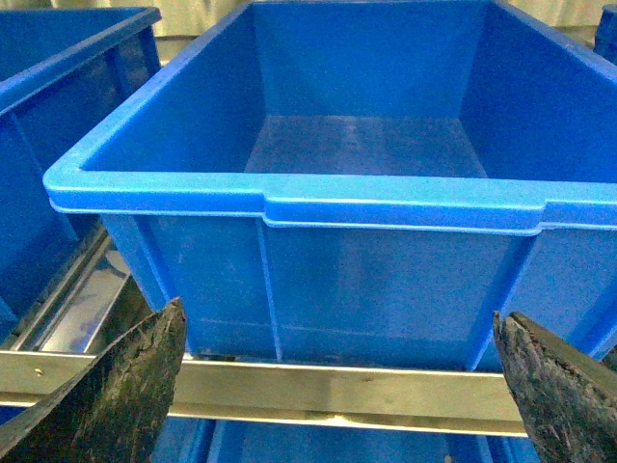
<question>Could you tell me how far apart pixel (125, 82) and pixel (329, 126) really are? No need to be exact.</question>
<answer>Roughly 11 inches in a straight line.</answer>
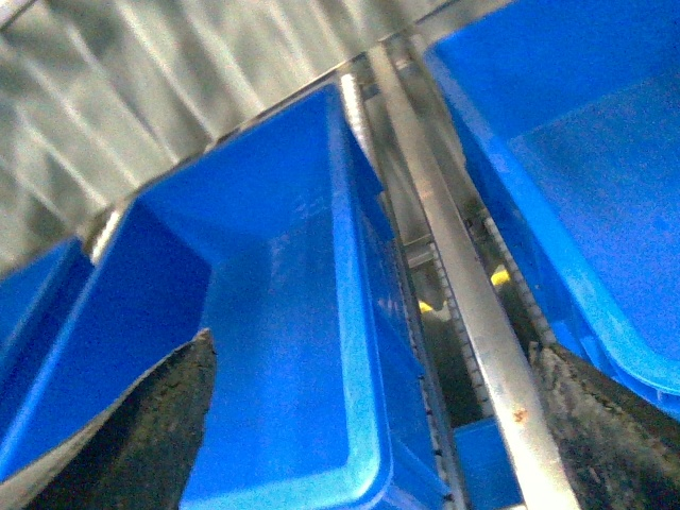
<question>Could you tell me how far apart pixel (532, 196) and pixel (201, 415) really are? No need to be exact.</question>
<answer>Roughly 10 inches in a straight line.</answer>
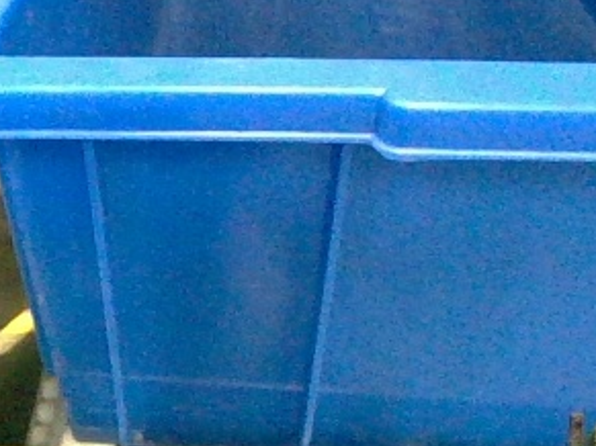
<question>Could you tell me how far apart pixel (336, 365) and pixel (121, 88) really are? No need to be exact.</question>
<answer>Roughly 5 inches in a straight line.</answer>
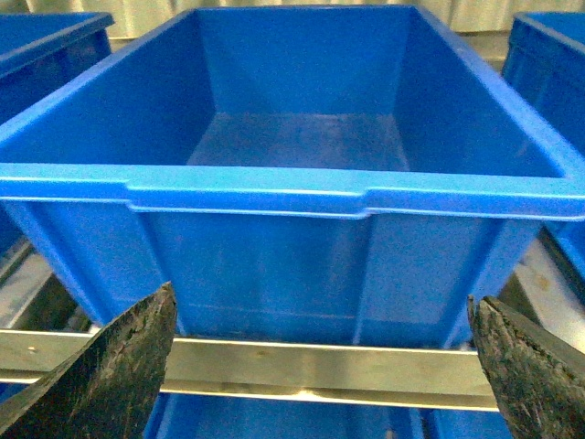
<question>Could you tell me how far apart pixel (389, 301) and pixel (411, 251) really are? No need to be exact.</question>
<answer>Roughly 2 inches in a straight line.</answer>
